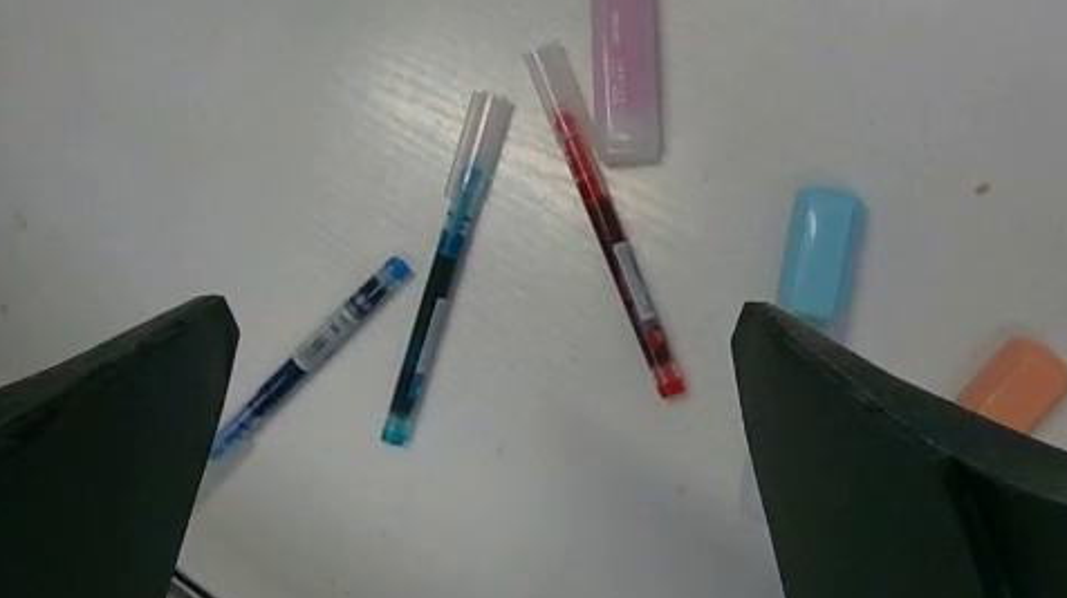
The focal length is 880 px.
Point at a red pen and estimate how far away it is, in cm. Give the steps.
Pixel: (550, 68)
Edges: (541, 47), (679, 392)
Apparent size = √((679 - 541)² + (392 - 47)²) = 372 px
True size ≈ 14.1 cm
Distance = focal length × true size / apparent size = 880 × 14.1 / 372 = 33.4 cm
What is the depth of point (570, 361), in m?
0.328
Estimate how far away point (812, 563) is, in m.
0.110
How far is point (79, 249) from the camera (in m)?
0.385
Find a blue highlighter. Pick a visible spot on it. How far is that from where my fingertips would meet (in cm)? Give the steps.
Where the fingertips would meet: at (478, 321), depth ≈ 14.9 cm
Blue highlighter: at (830, 213), depth ≈ 30.2 cm
Forward = object depth - fingertip depth = 30.2 - 14.9 = 15.3 cm
Right of the fingertips ≈ 11.5 cm
Down from the fingertips ≈ -1.7 cm
Total distance = √(forward² + right² + down²) = √(15.3² + 11.5² + (-1.7)²) = 19.2 cm
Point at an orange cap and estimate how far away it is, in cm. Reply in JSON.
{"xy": [1023, 381], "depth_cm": 27.8}
